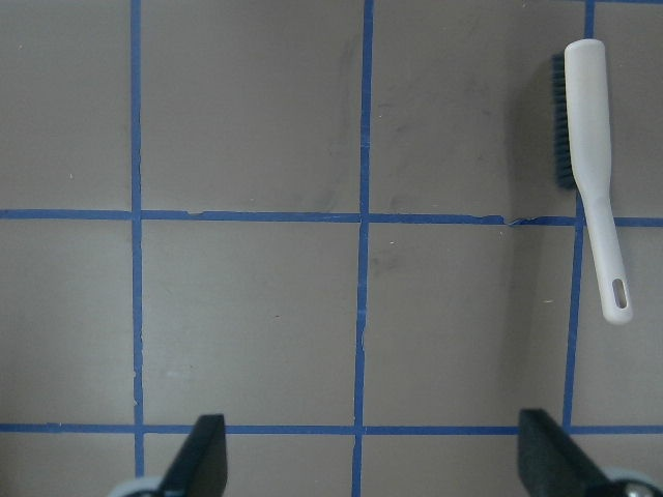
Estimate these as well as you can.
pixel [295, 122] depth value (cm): 51
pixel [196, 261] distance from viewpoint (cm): 52
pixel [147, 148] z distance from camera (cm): 51
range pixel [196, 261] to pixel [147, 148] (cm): 13
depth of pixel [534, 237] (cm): 53
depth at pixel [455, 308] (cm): 54
